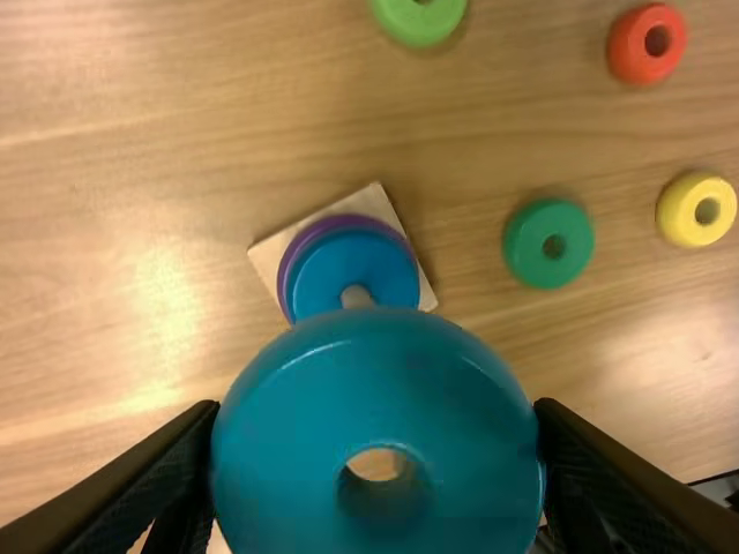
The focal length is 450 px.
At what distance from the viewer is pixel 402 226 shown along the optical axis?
0.279 metres

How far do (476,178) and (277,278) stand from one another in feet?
0.445

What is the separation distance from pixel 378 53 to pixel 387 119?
1.40 inches

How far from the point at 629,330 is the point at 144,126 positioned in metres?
0.343

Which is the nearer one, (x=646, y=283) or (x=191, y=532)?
(x=191, y=532)

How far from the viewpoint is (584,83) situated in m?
0.276

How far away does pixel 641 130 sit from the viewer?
0.289 meters

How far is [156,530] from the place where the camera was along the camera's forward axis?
0.193ft

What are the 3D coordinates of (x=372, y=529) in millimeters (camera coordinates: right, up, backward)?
(0, -46, -81)

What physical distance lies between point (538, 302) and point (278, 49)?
226mm

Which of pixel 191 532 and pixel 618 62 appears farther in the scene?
pixel 618 62

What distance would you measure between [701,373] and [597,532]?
364 millimetres

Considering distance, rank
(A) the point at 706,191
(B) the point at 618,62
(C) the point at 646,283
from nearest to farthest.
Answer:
(B) the point at 618,62, (A) the point at 706,191, (C) the point at 646,283

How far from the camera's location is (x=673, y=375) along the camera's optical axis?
13.50 inches

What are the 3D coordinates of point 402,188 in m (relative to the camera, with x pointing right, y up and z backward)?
(0.017, 0.052, -0.273)

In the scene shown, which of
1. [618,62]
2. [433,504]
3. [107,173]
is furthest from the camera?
[618,62]

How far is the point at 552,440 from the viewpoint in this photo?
0.075 meters

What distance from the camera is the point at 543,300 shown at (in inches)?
12.13

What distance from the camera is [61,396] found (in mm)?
270

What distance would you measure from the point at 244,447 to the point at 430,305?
0.207m

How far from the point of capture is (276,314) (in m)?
0.279

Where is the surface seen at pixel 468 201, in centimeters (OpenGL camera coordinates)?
(5.9, 4.6, -28.2)

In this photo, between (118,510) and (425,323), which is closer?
(118,510)
